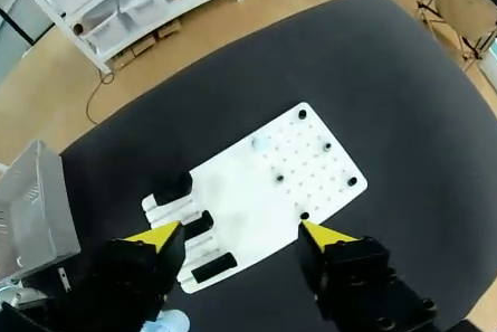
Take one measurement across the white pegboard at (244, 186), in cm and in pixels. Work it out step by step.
Real size ≈ 15.7 cm
Edge pixels: (223, 152), (283, 248)
Size in pixels = √((283 - 223)² + (248 - 152)²) = 113 px
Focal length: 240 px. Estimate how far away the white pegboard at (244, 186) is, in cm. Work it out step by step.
Depth = focal length × real size / size in pixels = 240 × 15.7 / 113 = 33.3 cm
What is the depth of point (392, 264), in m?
0.252
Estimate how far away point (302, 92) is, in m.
0.365
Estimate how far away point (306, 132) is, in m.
0.333
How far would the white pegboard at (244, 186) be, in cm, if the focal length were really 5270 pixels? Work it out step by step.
Depth = focal length × real size / size in pixels = 5270 × 15.7 / 113 = 732.2 cm
